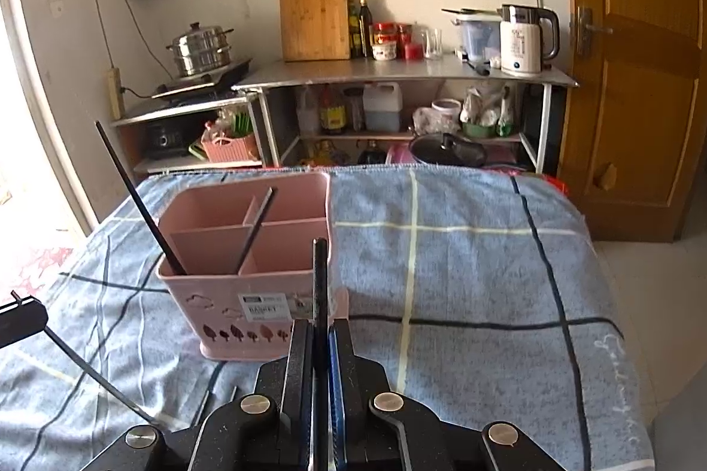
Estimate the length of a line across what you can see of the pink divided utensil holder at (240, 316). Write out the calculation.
Actual size ~ 16.9 cm
Opposite edges: (241, 180), (250, 360)
Size in pixels = sqrt((250 - 241)**2 + (360 - 180)**2) = 180 px
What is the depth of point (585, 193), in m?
1.207
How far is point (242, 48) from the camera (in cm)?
158.1
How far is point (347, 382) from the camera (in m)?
0.086
